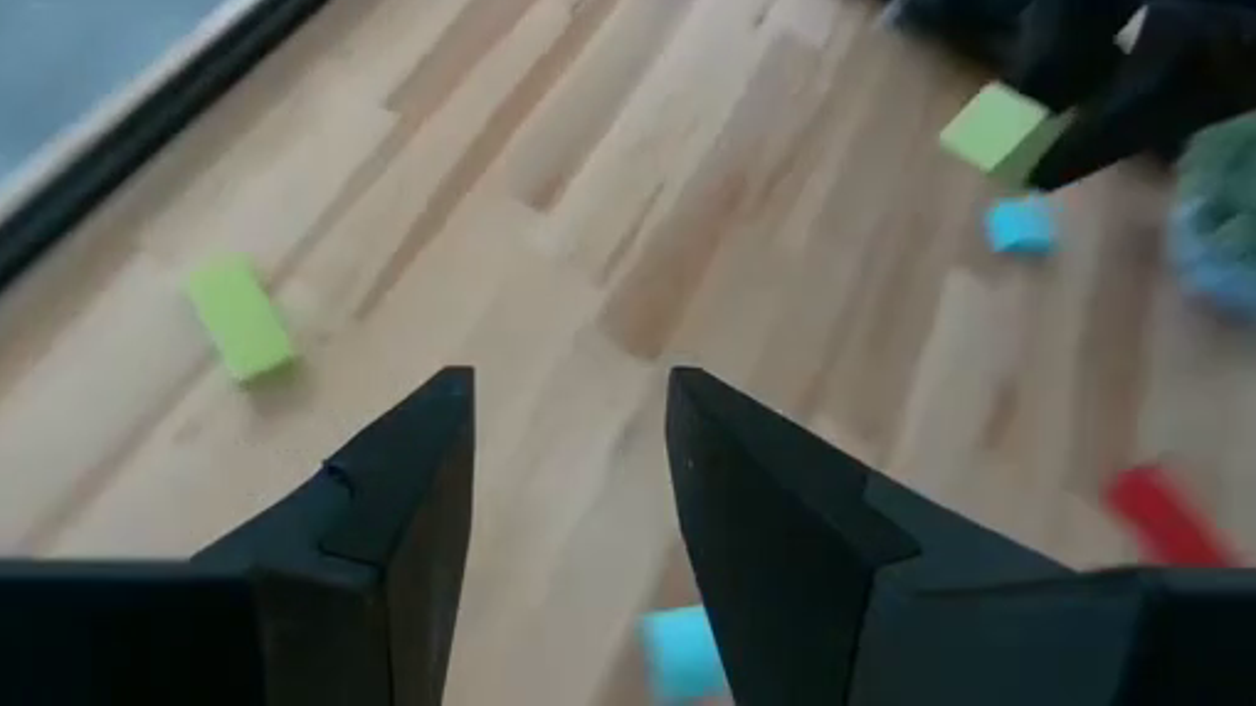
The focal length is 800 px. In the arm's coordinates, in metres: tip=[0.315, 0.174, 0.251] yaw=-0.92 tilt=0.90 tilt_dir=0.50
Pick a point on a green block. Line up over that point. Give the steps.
Green block: at (228, 294)
Spot straight below the gripper: (420, 631)
Error right in the image ≈ -0.098 m
Error up in the image ≈ 0.140 m
Image right, in the arm's axes = (cos(yaw), sin(yaw)) = (cos(-0.92), sin(-0.92)) = (0.606, -0.796)
Image up, in the arm's axes = (-sin(yaw), cos(yaw)) = (0.796, 0.606)
Move = error right × image right + error up × image up = -0.098 × (0.606, -0.796) + 0.140 × (0.796, 0.606) = (0.052, 0.163) m
Target = tip + move = (0.315, 0.174) + (0.052, 0.163) = (0.367, 0.337) m
Length of the move = √(0.052² + 0.163²) = 0.171 m
Lined up before the move (within 0.02 m)? 0.171 ≥ 0.02, so no
